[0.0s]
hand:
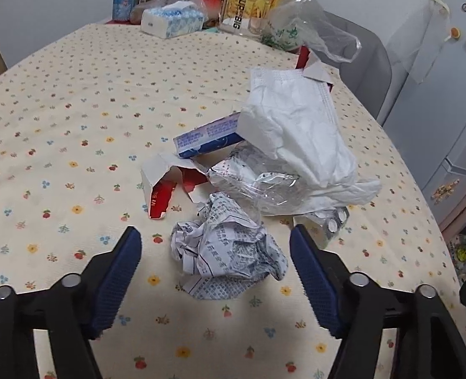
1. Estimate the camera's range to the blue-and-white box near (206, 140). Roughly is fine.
Approx. 8 inches
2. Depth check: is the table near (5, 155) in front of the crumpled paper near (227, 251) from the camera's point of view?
Nope
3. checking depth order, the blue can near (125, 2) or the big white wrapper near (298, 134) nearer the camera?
The big white wrapper
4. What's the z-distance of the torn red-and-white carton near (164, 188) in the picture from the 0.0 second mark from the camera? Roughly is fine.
Approx. 8 inches
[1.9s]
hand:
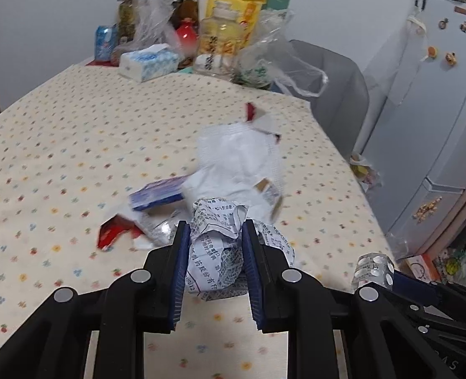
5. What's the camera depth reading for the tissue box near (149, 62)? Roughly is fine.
Approx. 21 inches
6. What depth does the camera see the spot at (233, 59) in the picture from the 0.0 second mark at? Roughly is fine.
Approx. 19 inches
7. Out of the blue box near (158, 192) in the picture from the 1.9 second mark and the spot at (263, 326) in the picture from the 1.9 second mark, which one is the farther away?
The blue box near (158, 192) in the picture from the 1.9 second mark
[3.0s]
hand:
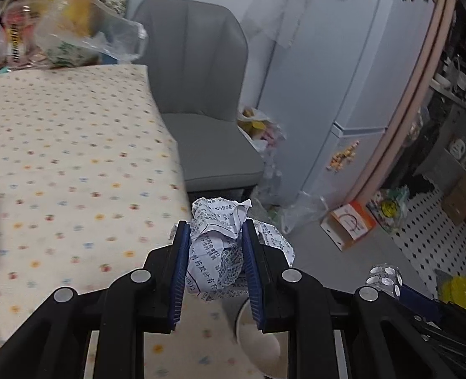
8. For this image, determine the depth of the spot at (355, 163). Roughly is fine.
Approx. 46 inches
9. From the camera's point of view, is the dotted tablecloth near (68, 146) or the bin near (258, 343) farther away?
The bin
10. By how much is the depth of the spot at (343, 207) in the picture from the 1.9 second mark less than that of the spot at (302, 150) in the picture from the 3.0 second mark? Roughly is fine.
31 inches
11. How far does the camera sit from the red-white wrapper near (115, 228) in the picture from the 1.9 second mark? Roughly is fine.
Approx. 9 inches
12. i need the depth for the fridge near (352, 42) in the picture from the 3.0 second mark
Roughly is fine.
Approx. 30 inches
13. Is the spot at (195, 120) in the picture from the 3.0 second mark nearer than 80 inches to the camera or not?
Yep
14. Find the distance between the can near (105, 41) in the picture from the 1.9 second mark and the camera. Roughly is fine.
Approx. 23 inches
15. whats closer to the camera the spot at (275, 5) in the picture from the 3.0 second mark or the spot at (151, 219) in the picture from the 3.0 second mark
The spot at (151, 219) in the picture from the 3.0 second mark
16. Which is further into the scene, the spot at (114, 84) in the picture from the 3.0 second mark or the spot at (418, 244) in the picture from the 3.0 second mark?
The spot at (418, 244) in the picture from the 3.0 second mark
